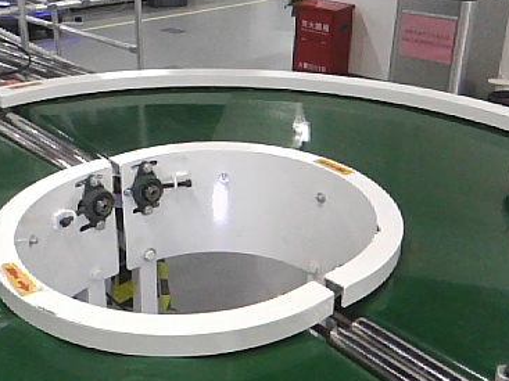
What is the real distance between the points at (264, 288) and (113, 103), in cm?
97.4
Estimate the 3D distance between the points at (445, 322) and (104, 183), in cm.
63.4
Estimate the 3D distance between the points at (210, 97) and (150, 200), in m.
0.593
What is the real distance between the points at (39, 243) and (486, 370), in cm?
70.2
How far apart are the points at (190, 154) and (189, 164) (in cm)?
1.9
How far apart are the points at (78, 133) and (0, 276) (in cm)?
65.3
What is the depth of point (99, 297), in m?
1.317
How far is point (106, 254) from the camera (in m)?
1.295
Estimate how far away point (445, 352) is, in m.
0.840
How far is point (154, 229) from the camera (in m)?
1.351
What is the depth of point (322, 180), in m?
1.235
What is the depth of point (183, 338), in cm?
79.4
